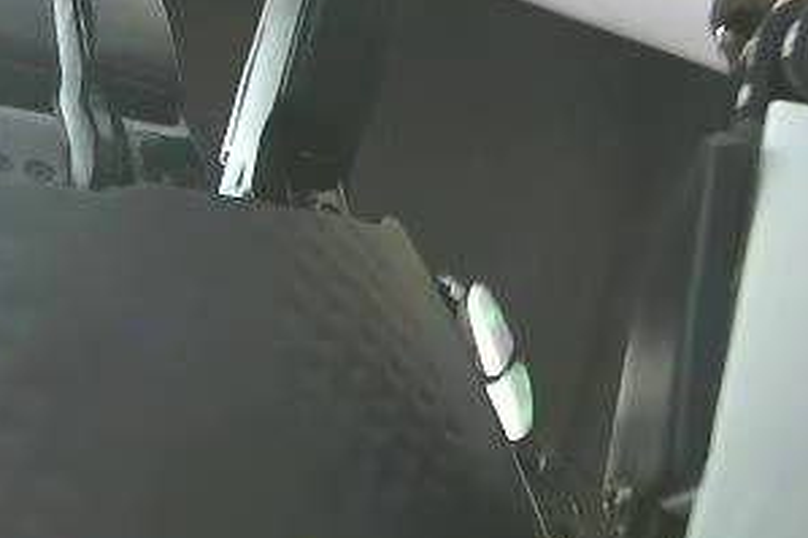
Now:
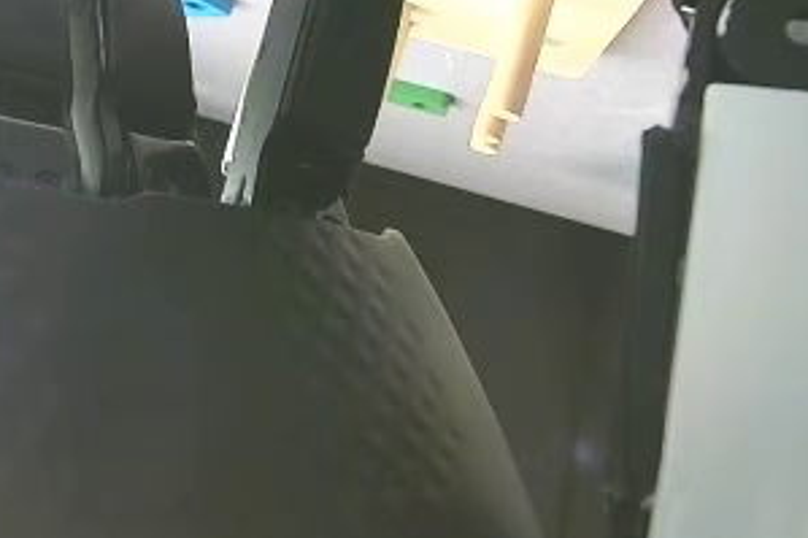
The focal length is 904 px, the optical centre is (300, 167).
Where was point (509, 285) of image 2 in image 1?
[575, 103]
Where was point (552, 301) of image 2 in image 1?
[616, 125]
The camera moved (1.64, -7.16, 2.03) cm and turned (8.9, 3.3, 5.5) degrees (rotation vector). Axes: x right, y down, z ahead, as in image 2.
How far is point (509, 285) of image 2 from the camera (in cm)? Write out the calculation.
Match in image 1: (575, 103)
Lens distortion: small
Corrected for the turn = (575, 103) rotated by (-8.9, -3.3, -5.5) degrees = (518, 220)
Shift in y = 220 − 285 = -65 px
Pixels from centre = 220 − 167 = 53 px
Depth = (focal length × move down − pixels from centre × move ahead) / shift = (904 × (-7.16) − 53 × 2.03) / (-65) = (-6472.64 − 107.59) / (-65) = -6580.23 / (-65) = 101.2 cm
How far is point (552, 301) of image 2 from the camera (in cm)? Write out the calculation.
Match in image 1: (616, 125)
Lens distortion: small
Corrected for the turn = (616, 125) rotated by (-8.9, -3.3, -5.5) degrees = (561, 238)
Shift in y = 238 − 301 = -63 px
Pixels from centre = 238 − 167 = 71 px
Depth = (focal length × move down − pixels from centre × move ahead) / shift = (904 × (-7.16) − 71 × 2.03) / (-63) = (-6472.64 − 144.13) / (-63) = -6616.77 / (-63) = 105.0 cm
